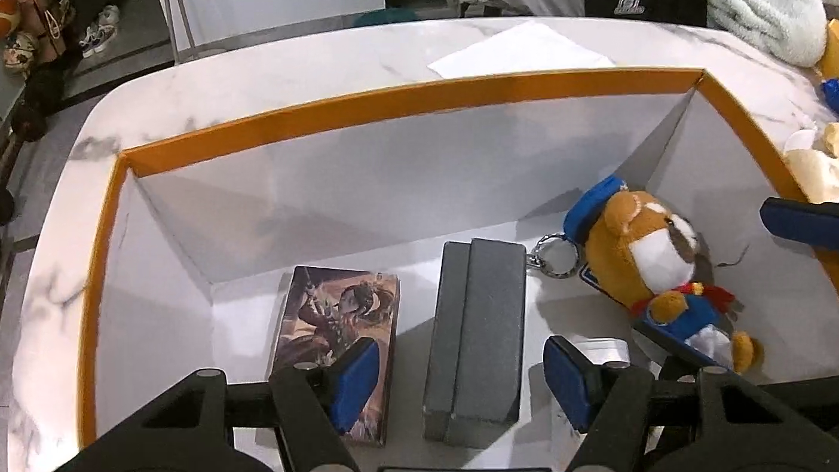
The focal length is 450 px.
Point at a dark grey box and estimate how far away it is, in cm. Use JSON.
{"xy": [472, 386], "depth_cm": 14.9}
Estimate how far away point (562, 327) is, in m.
0.243
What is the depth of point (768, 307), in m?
0.193
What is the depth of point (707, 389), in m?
0.081
